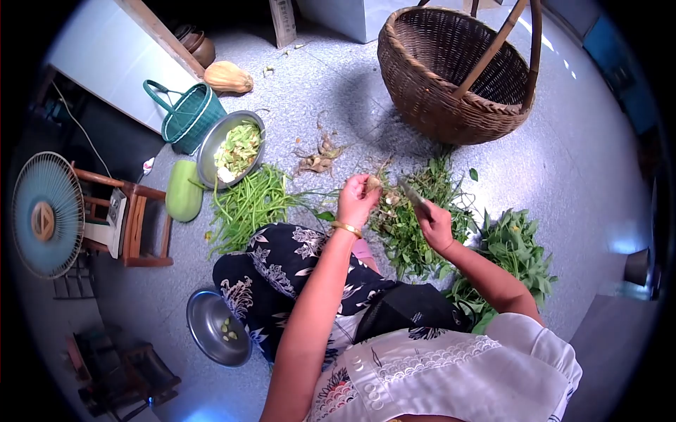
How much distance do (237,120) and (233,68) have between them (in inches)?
11.96

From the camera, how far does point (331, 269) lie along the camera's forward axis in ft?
1.084

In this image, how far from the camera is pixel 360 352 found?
0.255 metres

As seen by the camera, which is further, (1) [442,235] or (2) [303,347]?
(1) [442,235]

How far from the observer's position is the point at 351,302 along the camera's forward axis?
0.356m

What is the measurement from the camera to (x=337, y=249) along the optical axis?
13.52 inches

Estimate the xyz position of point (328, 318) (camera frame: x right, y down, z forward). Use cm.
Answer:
(-1.8, 16.4, 31.3)

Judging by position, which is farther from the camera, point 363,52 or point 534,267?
point 363,52

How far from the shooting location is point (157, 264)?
0.701m

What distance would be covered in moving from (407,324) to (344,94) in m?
0.835

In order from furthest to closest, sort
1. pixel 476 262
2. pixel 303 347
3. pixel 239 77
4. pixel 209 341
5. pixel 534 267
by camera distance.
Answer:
pixel 239 77, pixel 209 341, pixel 534 267, pixel 476 262, pixel 303 347

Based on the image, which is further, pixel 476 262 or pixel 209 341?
pixel 209 341

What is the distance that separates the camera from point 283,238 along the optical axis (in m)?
0.377

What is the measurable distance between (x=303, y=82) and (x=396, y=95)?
1.682 ft

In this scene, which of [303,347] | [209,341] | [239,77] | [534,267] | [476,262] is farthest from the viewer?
[239,77]

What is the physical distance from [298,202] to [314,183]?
0.088 meters

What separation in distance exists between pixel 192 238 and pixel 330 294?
2.626 feet

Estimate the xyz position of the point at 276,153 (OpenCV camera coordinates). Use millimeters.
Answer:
(-251, -241, 799)

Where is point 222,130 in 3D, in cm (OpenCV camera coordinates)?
(-50.1, -36.0, 76.9)

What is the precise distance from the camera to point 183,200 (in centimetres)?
68.5

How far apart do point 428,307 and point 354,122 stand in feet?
2.254

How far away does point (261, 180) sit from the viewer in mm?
736

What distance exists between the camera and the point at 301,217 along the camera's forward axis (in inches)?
29.58
